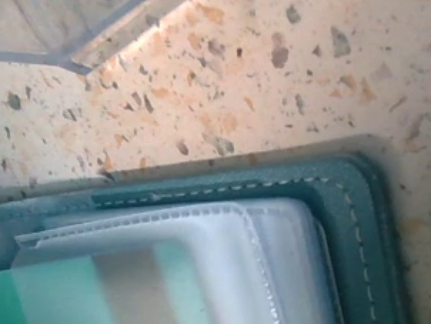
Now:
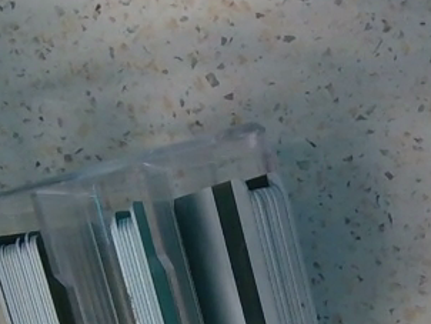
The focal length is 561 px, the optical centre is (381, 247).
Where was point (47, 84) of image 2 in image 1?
out of view
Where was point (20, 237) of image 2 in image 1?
moved
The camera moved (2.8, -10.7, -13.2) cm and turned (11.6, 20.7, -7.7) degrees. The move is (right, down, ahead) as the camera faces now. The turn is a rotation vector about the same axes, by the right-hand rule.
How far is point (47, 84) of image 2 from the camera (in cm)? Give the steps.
Match in image 1: out of view, so can't triangulate
Depth ~ 18.7 cm
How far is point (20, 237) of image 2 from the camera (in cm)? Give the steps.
Match in image 1: it moved, so can't triangulate
Depth ~ 13.6 cm
